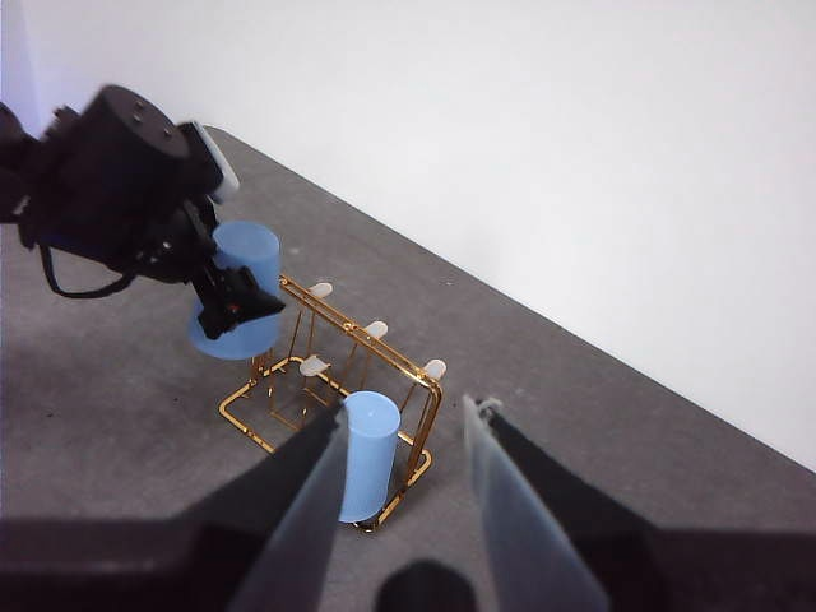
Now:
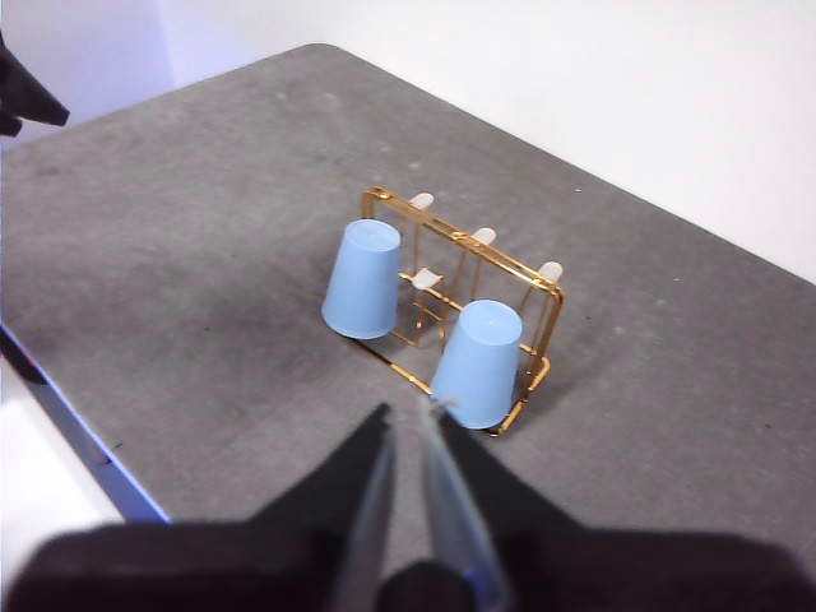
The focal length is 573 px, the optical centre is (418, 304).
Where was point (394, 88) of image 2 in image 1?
[278, 175]
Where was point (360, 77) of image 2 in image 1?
[244, 161]
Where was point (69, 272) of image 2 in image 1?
out of view
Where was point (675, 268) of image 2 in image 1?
[532, 359]
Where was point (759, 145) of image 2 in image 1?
[600, 255]
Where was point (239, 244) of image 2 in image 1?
[97, 322]
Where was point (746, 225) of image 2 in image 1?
[592, 322]
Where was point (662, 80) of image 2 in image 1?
[520, 193]
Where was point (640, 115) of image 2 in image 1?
[502, 221]
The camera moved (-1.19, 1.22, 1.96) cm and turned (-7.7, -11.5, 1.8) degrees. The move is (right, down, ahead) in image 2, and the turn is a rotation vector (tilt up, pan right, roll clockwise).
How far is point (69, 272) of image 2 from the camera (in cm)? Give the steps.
Match in image 1: out of view, so can't triangulate
Depth by eye ~ 68.3 cm
